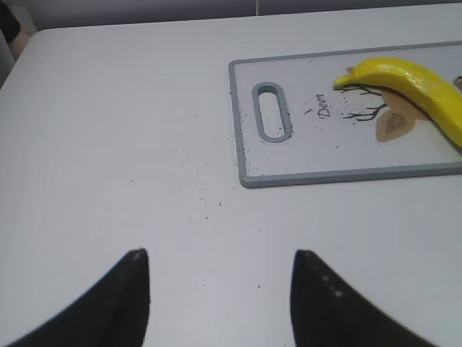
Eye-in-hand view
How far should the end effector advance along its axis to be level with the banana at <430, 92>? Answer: The banana at <430, 92>: 35.3 centimeters.
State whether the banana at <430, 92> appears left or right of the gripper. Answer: Right for the banana at <430, 92>.
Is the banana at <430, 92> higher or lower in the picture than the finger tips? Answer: The banana at <430, 92> is higher in the picture.
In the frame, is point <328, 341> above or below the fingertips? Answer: Point <328, 341> appears below the fingertips in the frame.
